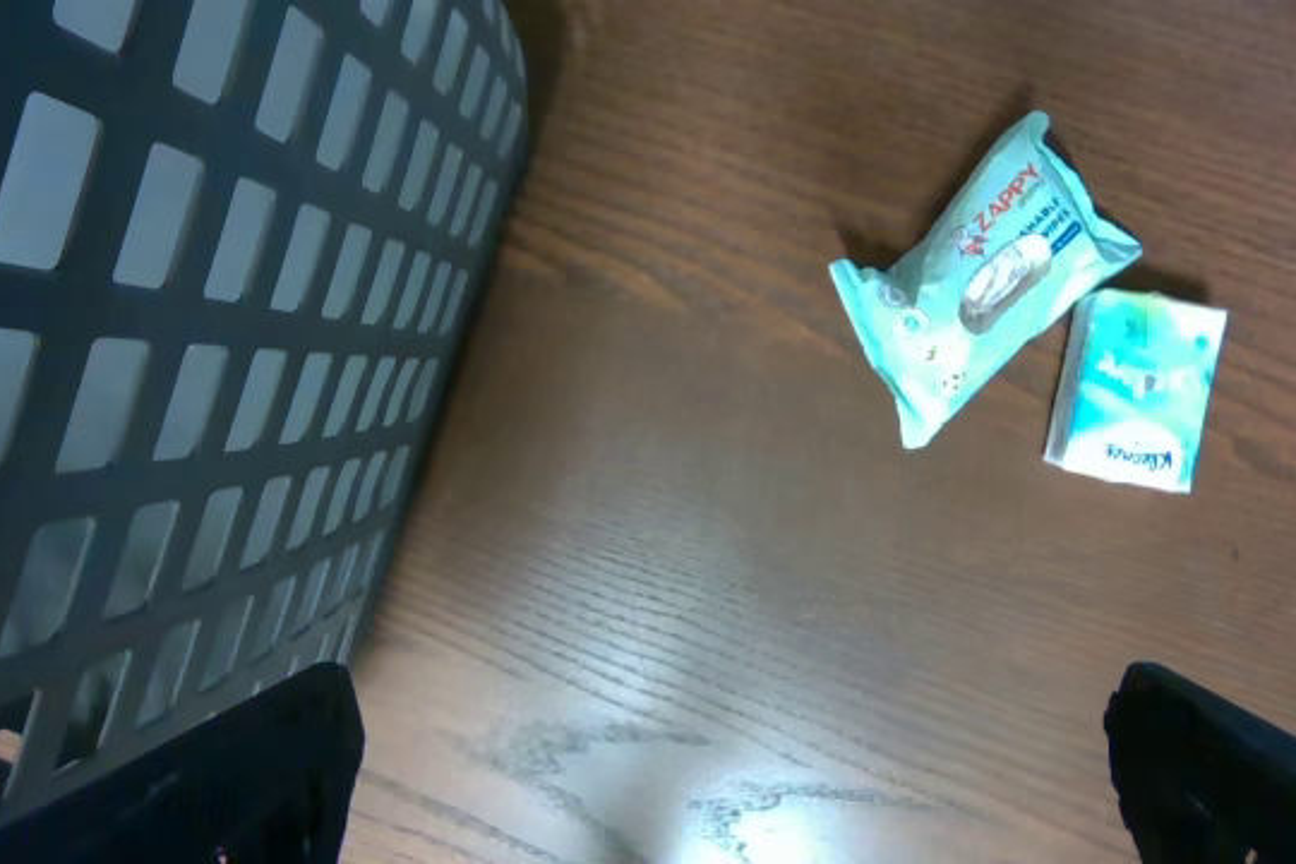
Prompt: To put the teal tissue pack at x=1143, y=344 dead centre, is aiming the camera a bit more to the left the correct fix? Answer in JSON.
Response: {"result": "no"}

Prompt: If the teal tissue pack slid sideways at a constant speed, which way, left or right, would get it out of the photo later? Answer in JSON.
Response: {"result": "left"}

